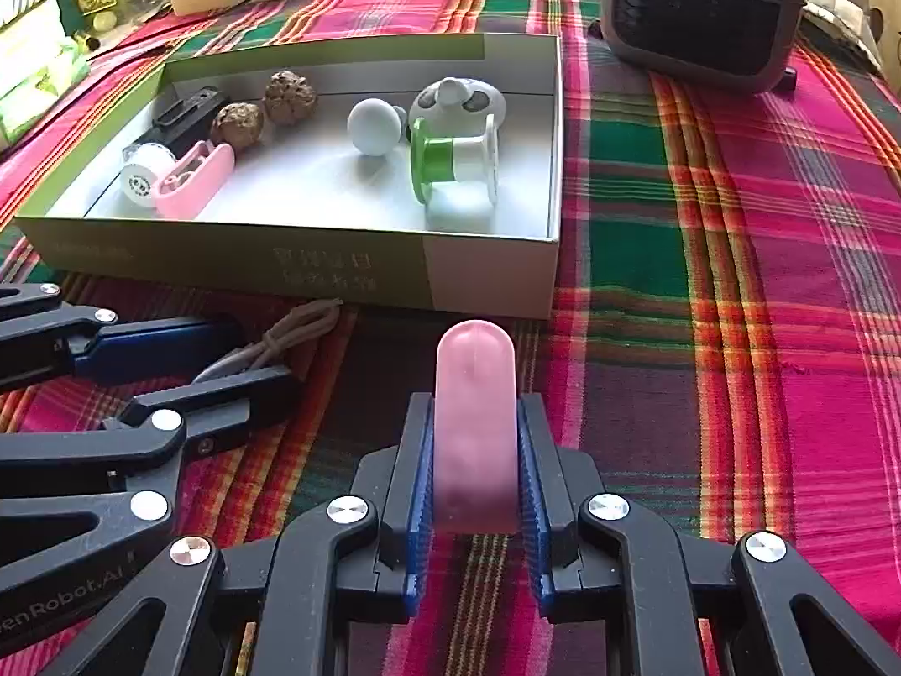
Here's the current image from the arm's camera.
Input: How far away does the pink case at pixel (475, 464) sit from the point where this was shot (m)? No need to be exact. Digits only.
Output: 0.10
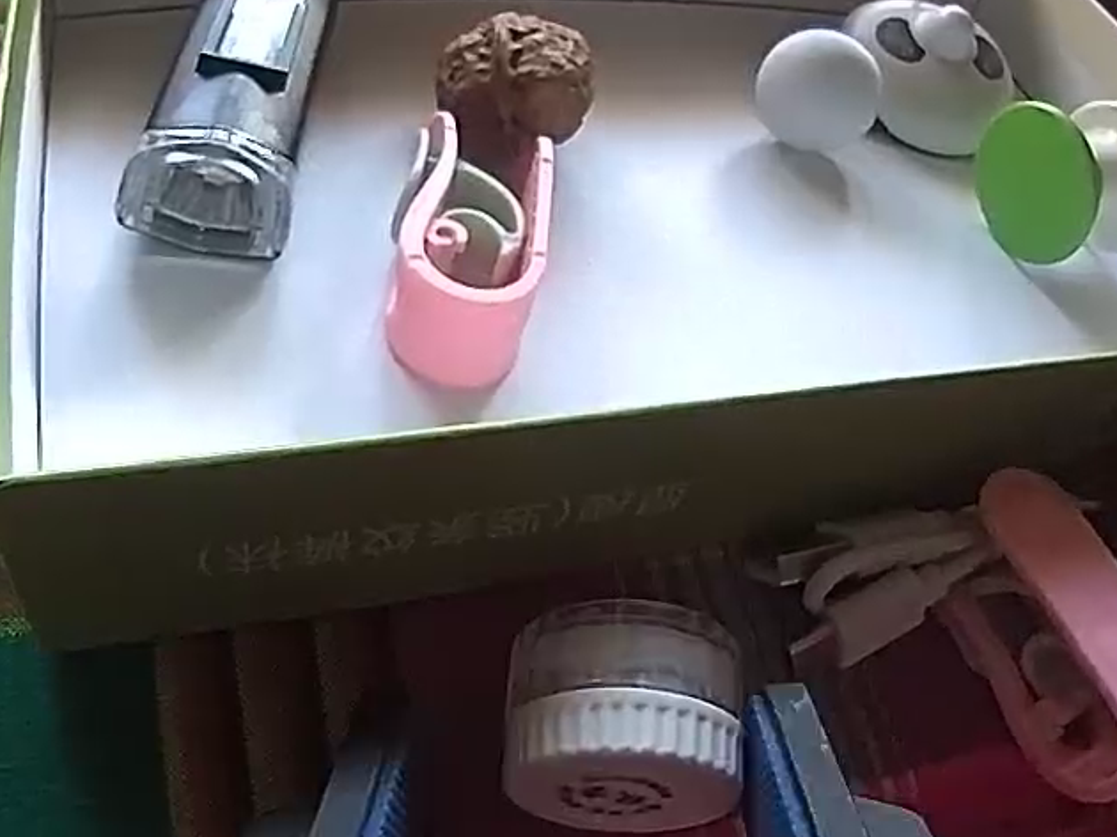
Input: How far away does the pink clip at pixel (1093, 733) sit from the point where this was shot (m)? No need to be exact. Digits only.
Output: 0.14
